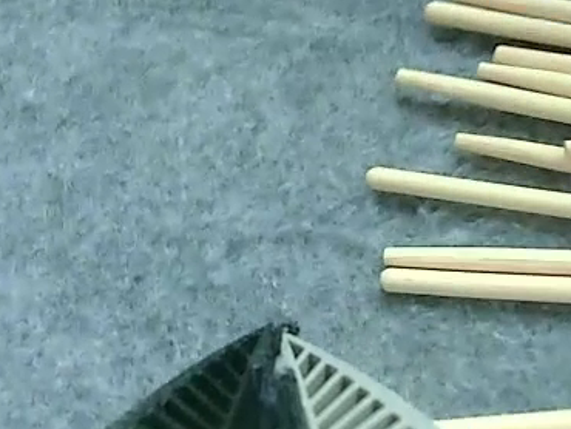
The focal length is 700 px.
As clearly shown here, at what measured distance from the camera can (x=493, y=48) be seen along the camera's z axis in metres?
0.178

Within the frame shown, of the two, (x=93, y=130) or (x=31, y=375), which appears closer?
(x=31, y=375)

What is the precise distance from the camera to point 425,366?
0.507 ft

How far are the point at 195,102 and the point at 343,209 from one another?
56 mm

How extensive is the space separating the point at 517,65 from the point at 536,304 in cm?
5.9

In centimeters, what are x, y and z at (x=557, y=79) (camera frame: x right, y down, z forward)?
(6.4, -3.2, 16.4)

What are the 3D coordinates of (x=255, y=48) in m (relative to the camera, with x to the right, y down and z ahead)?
(-0.008, -0.047, 0.199)

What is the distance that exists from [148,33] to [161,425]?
0.463 ft

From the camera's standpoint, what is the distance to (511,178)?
0.539 ft

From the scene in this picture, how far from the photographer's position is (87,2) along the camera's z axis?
22.5 cm

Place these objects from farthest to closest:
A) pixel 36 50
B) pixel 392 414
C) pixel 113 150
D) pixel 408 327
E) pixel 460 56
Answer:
pixel 36 50 → pixel 113 150 → pixel 460 56 → pixel 408 327 → pixel 392 414

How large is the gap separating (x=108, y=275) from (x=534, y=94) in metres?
0.117

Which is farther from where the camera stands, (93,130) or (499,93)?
(93,130)

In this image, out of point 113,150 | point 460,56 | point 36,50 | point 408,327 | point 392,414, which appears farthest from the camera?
point 36,50

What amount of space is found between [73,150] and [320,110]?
74 mm

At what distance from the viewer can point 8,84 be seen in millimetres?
222

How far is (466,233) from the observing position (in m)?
0.163

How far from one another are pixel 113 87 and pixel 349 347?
107 mm

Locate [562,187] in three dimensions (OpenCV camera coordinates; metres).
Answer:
(0.064, -0.006, 0.160)

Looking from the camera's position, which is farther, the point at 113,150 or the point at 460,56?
the point at 113,150

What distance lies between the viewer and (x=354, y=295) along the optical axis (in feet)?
0.542

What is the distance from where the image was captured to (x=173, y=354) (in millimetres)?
174

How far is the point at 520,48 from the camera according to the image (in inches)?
6.77
